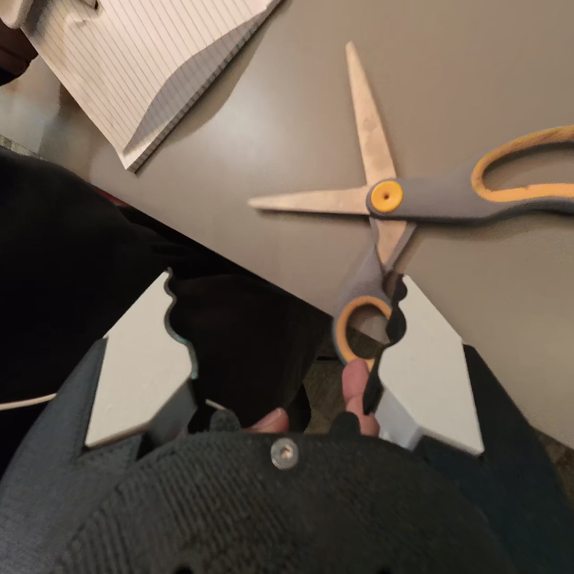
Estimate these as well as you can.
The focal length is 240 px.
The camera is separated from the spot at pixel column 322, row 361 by 42 inches.
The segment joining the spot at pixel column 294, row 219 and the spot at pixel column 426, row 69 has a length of 4 inches.
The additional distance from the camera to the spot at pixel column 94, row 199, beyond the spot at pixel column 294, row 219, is 2 inches.
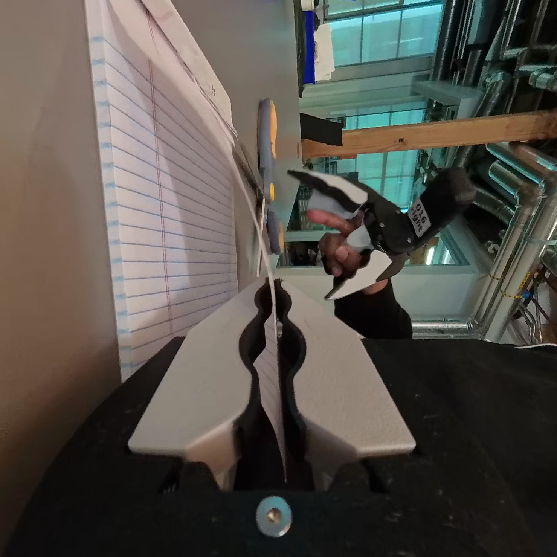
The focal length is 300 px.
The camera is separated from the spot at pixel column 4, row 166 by 3 inches.
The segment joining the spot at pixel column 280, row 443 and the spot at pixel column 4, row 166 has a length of 8 inches.
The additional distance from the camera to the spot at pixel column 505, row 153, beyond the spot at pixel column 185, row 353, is 105 inches.
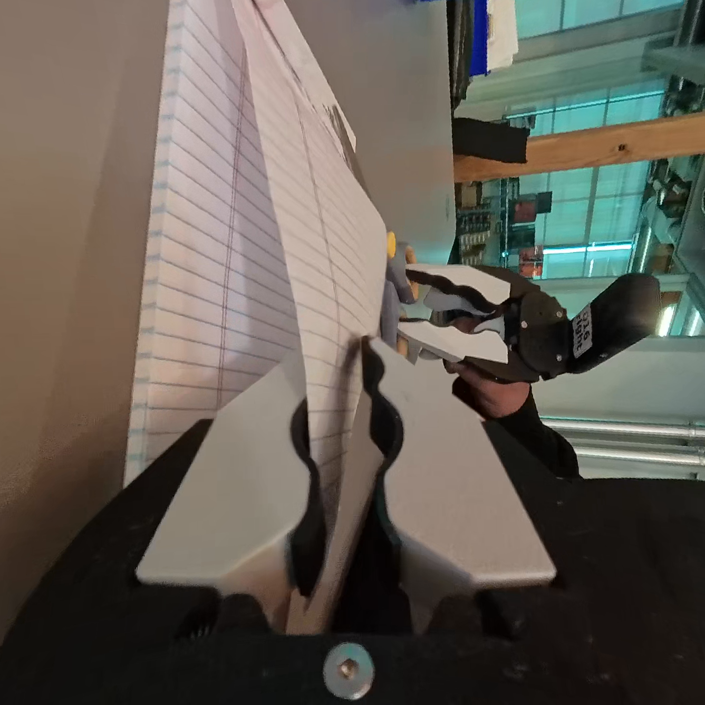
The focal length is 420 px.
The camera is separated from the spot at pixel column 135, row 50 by 4 inches.
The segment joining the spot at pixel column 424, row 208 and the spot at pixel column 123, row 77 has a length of 15 inches.
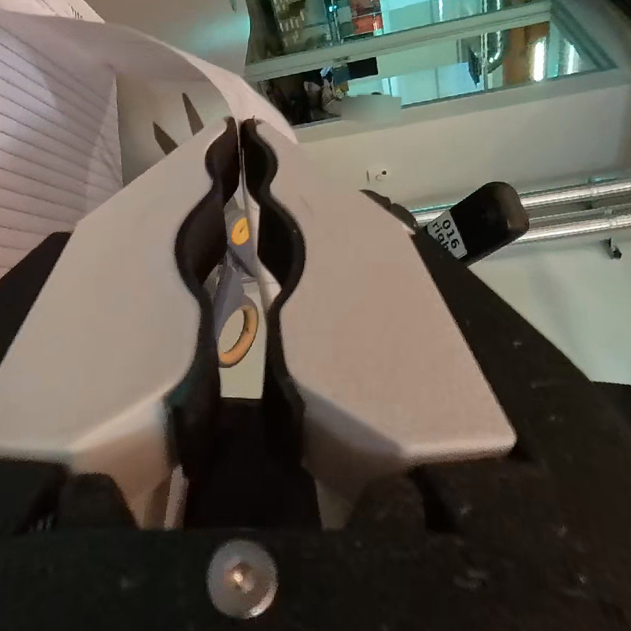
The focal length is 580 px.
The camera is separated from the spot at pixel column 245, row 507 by 15 inches.
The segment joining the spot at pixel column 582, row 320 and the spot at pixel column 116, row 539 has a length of 129 inches.
